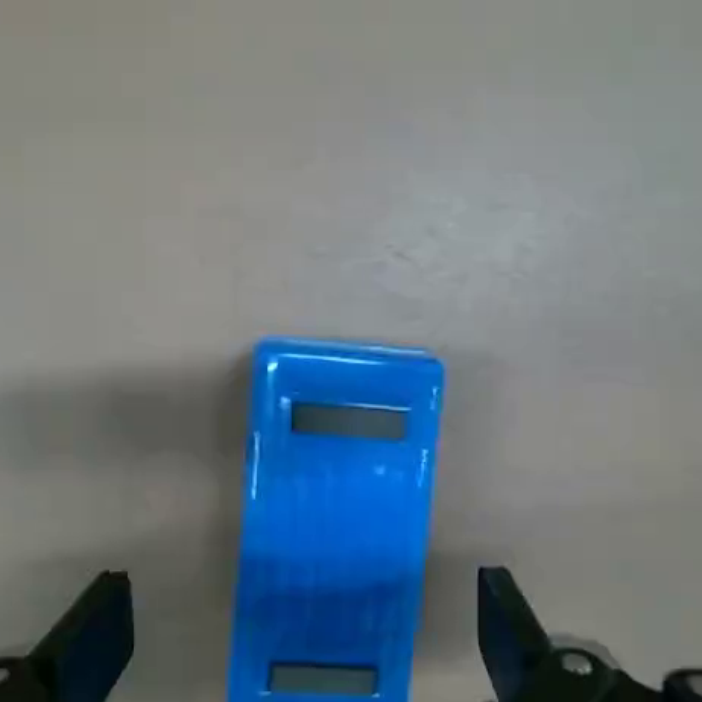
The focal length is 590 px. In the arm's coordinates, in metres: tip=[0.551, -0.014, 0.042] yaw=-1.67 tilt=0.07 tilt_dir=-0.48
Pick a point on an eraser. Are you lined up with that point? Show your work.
Eraser: pixel (341, 524)
Where the gripper would land: (310, 569)
Gap right in the image ≈ 0.009 m
Gap up in the image ≈ 0.012 m
Image right, in the arm's axes = (cos(yaw), sin(yaw)) = (cos(-1.67), sin(-1.67)) = (-0.099, -0.995)
Image up, in the arm's axes = (-sin(yaw), cos(yaw)) = (0.995, -0.099)
Move = gap right × image right + gap up × image up = 0.009 × (-0.099, -0.995) + 0.012 × (0.995, -0.099) = (0.011, -0.010) m
New position = tip + move = (0.551, -0.014) + (0.011, -0.010) = (0.562, -0.024) m
Length of the move = √(0.011² + (-0.010)²) = 0.015 m
Lined up (within 0.02 m)? 0.015 < 0.02, so yes
